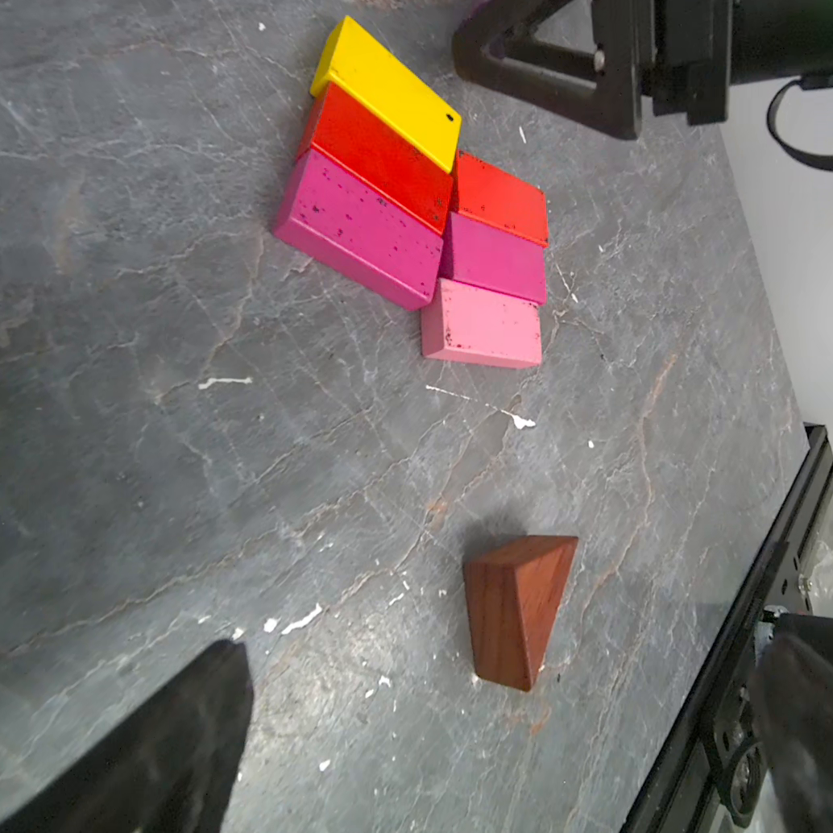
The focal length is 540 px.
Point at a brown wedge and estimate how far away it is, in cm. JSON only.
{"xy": [517, 607], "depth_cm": 19.9}
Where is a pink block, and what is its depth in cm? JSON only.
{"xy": [482, 325], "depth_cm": 23.1}
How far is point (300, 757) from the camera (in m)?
0.163
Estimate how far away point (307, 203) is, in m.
0.180
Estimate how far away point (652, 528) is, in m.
0.326
